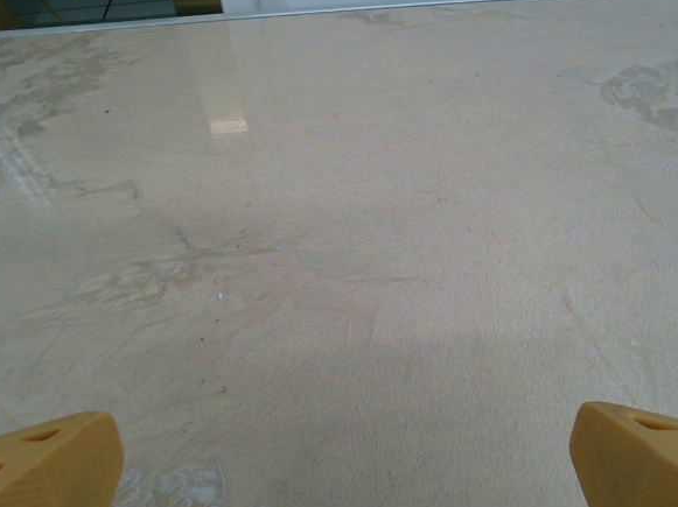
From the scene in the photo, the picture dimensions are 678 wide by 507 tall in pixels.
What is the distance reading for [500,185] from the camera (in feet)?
0.771

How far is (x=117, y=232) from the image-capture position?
0.733ft

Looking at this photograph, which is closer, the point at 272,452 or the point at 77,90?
the point at 272,452

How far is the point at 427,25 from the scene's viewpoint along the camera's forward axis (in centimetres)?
35.3

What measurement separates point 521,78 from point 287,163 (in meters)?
0.169

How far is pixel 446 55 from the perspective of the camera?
323mm

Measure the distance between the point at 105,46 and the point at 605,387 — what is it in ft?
1.296

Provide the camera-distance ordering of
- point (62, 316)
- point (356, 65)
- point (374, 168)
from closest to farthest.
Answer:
point (62, 316)
point (374, 168)
point (356, 65)

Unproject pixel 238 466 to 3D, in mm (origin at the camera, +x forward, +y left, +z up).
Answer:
(152, 34, -72)

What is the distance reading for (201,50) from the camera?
34.0cm

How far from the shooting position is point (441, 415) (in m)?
0.161

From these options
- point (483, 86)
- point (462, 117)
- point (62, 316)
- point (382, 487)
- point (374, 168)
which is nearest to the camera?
point (382, 487)

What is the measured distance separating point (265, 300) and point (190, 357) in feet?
0.125

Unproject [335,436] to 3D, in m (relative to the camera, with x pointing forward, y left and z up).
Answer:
(0.157, 0.001, -0.064)

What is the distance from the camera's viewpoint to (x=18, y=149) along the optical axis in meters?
0.270

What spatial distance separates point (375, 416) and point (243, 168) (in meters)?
0.153

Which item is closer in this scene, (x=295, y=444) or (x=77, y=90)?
(x=295, y=444)

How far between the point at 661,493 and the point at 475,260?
14.2 cm

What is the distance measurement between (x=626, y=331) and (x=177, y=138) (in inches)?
9.87

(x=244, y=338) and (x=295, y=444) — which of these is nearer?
(x=295, y=444)

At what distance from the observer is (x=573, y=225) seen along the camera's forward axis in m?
0.216

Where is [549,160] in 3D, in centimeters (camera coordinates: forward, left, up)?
(24.7, -11.4, 5.1)

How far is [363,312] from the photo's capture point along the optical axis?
189 millimetres
